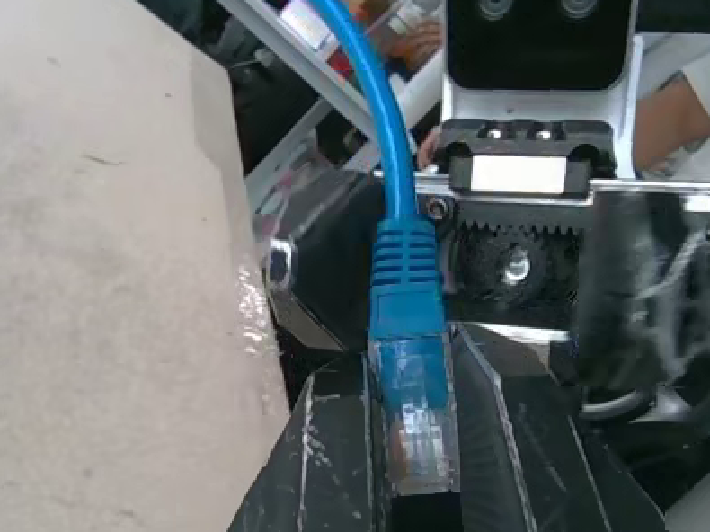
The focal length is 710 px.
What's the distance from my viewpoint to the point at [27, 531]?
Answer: Approx. 0.198 meters.
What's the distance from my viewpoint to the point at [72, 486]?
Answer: Approx. 0.221 meters.
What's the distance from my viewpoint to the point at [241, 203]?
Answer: Approx. 0.483 meters.
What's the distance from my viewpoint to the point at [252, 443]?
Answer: Approx. 0.303 meters.
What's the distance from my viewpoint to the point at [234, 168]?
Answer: Approx. 0.521 meters.
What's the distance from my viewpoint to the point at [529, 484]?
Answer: Approx. 0.065 meters.
